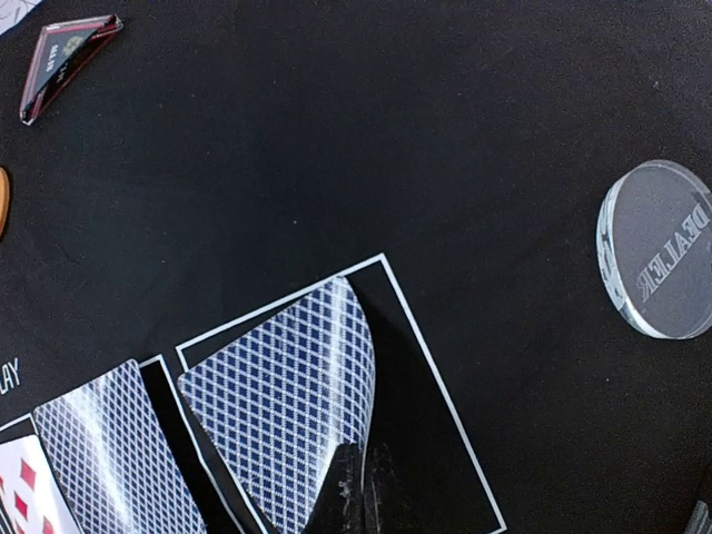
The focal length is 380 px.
larger camera distance the spot at pixel (325, 29) or the dealer disc seen at (656, 250):
spot at pixel (325, 29)
Euclidean the dealer disc seen at (656, 250)–the spot at pixel (607, 326) (centimeters):
3.1
dist the spot at pixel (500, 114) to the spot at pixel (322, 365) (centimeters):
9.6
